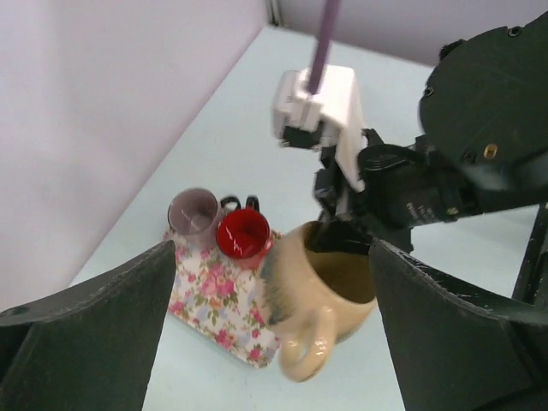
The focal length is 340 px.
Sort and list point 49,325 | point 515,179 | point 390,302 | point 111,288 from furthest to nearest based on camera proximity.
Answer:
point 515,179 → point 390,302 → point 111,288 → point 49,325

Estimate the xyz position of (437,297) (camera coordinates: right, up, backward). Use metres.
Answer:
(0.042, -0.023, -0.086)

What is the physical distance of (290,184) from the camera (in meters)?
0.663

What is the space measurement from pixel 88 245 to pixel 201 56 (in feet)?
1.508

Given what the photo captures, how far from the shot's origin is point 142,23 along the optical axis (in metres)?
0.571

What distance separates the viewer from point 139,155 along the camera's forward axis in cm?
68.2

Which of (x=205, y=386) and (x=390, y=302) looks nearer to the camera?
(x=390, y=302)

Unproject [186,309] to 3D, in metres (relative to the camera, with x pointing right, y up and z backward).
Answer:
(-0.160, -0.179, -0.589)

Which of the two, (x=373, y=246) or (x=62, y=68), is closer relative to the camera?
(x=373, y=246)

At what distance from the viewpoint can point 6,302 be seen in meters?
0.553

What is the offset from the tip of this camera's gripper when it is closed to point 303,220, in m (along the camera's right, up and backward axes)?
(0.051, -0.006, -0.478)

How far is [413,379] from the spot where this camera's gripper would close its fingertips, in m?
0.073

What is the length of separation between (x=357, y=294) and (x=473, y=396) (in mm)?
228

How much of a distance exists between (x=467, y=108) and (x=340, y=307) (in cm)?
16.2

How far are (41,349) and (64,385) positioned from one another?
0.014 m

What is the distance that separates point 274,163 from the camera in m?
0.690

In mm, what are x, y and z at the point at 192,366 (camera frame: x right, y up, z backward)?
(-140, -261, -550)

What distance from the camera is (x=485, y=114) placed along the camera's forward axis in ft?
0.418

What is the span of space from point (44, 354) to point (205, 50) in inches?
30.37

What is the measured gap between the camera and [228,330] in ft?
1.847

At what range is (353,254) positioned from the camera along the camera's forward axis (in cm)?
30.4

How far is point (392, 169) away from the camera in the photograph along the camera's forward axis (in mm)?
223

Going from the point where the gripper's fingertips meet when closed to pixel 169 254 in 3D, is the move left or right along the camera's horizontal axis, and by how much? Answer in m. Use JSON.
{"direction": "left", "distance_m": 0.043}

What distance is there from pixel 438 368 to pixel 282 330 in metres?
0.187

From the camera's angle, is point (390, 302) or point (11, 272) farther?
point (11, 272)

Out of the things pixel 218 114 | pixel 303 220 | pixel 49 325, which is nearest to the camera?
pixel 49 325

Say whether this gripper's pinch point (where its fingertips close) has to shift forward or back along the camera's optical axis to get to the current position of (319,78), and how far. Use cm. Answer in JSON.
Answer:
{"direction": "forward", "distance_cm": 3.1}
